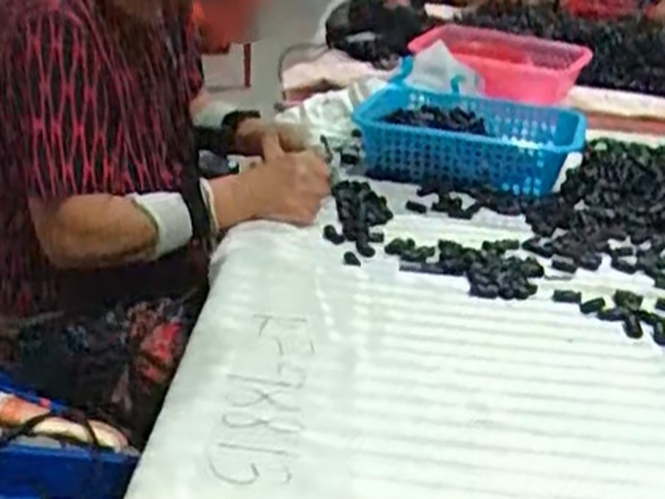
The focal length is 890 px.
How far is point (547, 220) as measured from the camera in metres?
1.083

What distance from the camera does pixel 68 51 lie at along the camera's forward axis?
2.796 feet

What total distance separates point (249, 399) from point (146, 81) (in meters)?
0.582

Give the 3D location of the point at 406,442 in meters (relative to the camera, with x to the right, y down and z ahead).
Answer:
(0.054, 0.141, 0.650)

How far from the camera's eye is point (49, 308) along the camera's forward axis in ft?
3.456

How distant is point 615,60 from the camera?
185.9cm

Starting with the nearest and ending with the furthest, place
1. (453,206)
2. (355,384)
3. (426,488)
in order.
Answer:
1. (426,488)
2. (355,384)
3. (453,206)

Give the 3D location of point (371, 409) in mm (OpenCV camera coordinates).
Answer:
(30, 124, 691)

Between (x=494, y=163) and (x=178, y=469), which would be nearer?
(x=178, y=469)

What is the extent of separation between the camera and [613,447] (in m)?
0.670

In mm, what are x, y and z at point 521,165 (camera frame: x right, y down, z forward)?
(245, -109, 1154)

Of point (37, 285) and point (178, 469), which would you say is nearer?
point (178, 469)

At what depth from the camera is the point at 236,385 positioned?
0.704m

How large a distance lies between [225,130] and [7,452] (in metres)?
0.487

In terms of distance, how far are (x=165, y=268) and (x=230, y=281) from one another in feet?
0.682

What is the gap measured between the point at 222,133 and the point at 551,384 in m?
0.629

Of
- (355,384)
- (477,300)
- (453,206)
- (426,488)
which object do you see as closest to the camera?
(426,488)

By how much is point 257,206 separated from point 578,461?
21.10 inches

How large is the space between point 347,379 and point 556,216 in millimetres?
475

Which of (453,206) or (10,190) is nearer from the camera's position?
(10,190)

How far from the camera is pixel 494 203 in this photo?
112.2 centimetres

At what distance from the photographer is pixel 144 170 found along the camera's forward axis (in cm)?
107.1

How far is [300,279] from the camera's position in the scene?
0.862 metres
